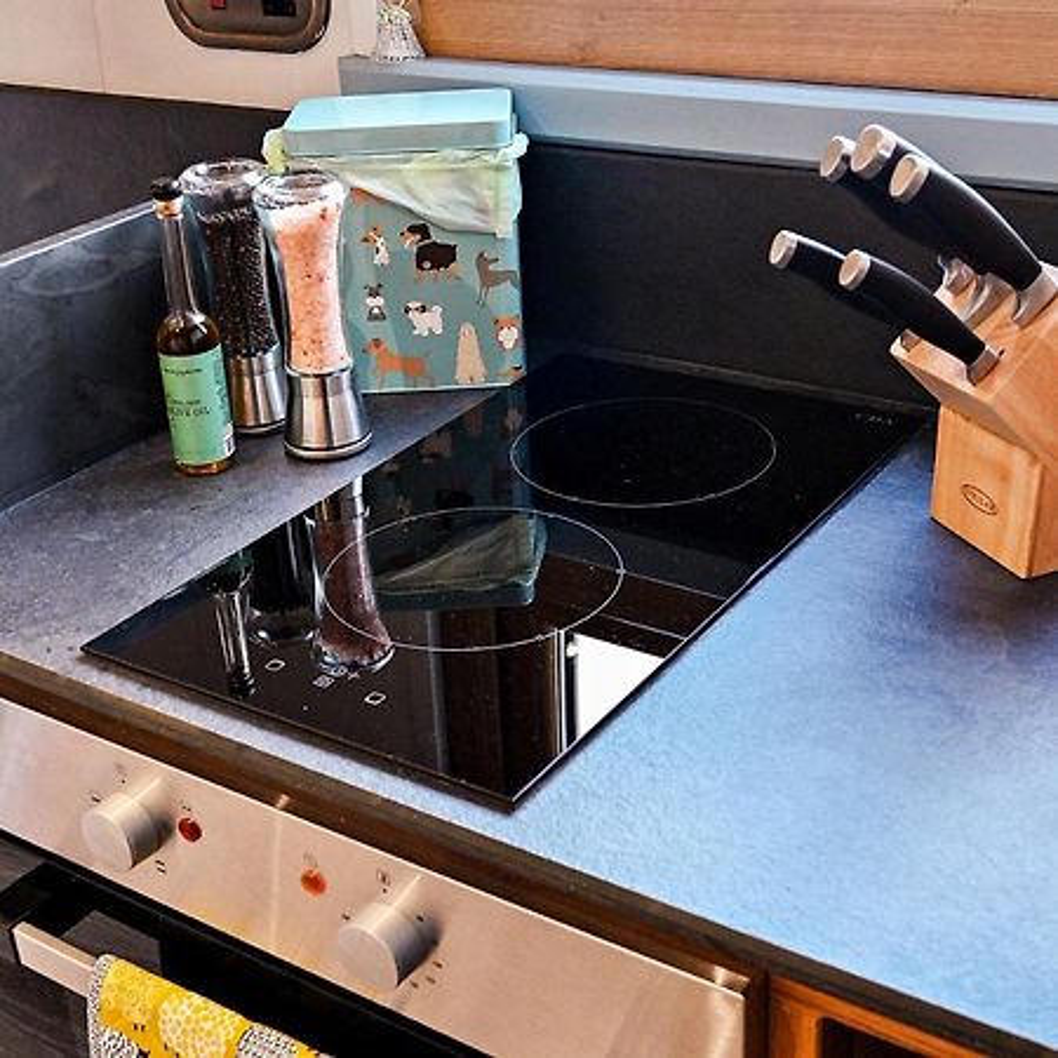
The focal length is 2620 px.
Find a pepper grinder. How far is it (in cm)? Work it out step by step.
Location: (313, 313)
Edge pixels: (295, 172), (330, 457)
Apparent size = √((330 - 295)² + (457 - 172)²) = 287 px
Actual size ≈ 19.8 cm
Distance from the camera = focal length × actual size / apparent size = 2620 × 19.8 / 287 = 180.8 cm
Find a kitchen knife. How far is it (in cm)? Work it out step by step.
Location: (918, 311)
Edge pixels: (847, 257), (993, 365)
Apparent size = √((993 - 847)² + (365 - 257)²) = 182 px
Actual size ≈ 10.9 cm
Distance from the camera = focal length × actual size / apparent size = 2620 × 10.9 / 182 = 156.9 cm
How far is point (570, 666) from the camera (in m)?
1.593
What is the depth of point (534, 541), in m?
1.748
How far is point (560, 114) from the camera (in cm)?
193.7
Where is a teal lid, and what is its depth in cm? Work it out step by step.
Location: (400, 123)
Edge pixels: (283, 130), (513, 116)
Apparent size = √((513 - 283)² + (130 - 116)²) = 230 px
Actual size ≈ 16.5 cm
Distance from the camera = focal length × actual size / apparent size = 2620 × 16.5 / 230 = 188.0 cm
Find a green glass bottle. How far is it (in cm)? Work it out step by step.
Location: (189, 353)
Edge pixels: (163, 177), (208, 473)
Apparent size = √((208 - 163)² + (473 - 177)²) = 299 px
Actual size ≈ 20.5 cm
Distance from the camera = focal length × actual size / apparent size = 2620 × 20.5 / 299 = 179.6 cm
